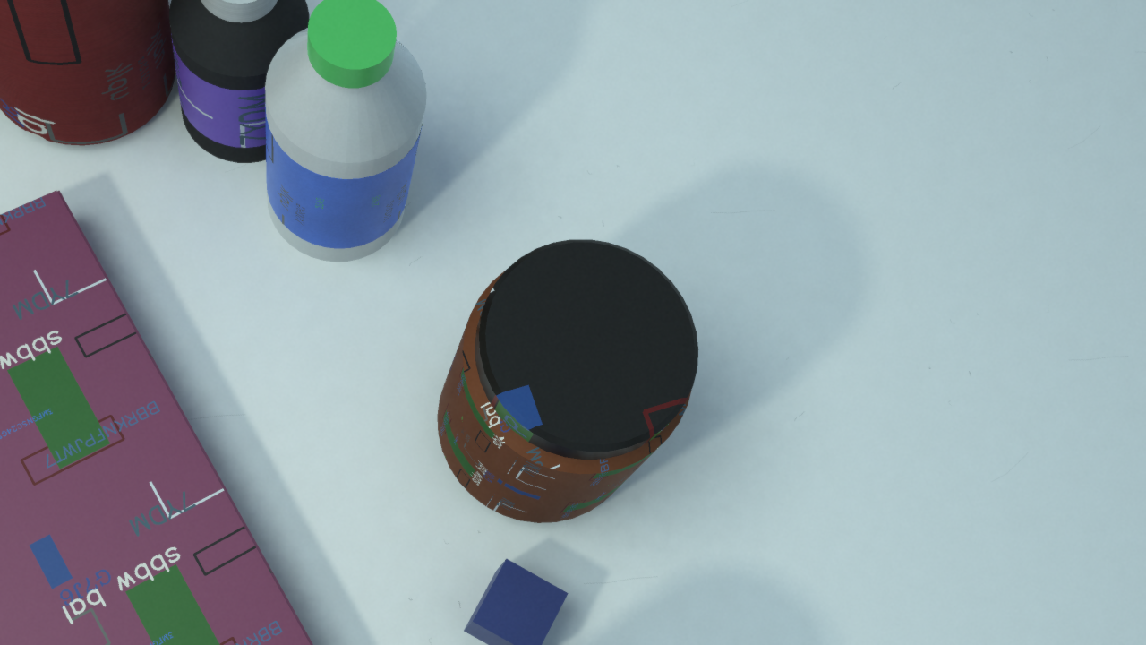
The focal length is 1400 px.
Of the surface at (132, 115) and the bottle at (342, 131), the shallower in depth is the bottle at (342, 131).
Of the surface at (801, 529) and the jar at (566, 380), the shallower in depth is the jar at (566, 380).
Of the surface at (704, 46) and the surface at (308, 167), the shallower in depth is the surface at (308, 167).
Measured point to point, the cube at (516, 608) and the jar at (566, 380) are one hundred six millimetres apart.
